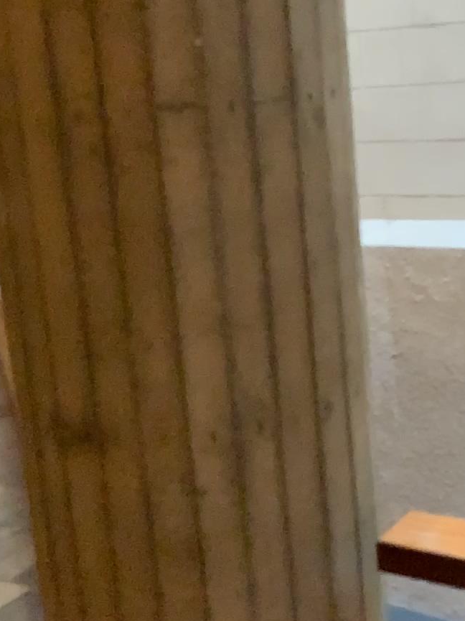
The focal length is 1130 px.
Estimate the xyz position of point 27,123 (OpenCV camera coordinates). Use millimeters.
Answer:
(-263, -241, 1449)

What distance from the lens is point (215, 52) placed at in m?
1.39

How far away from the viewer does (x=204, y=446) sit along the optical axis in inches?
58.9

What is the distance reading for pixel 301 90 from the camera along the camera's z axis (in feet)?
4.81

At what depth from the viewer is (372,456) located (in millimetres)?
1701

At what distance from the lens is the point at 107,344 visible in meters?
1.48

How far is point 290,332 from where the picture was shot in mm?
1513

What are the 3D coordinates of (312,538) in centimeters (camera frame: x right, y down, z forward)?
(11, 32, 158)

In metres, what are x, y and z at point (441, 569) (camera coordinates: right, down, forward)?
(0.28, 0.35, 1.52)

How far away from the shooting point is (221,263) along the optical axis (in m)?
1.45

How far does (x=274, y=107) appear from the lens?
1447 millimetres

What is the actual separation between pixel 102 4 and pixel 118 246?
301 millimetres

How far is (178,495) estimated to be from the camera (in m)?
1.51
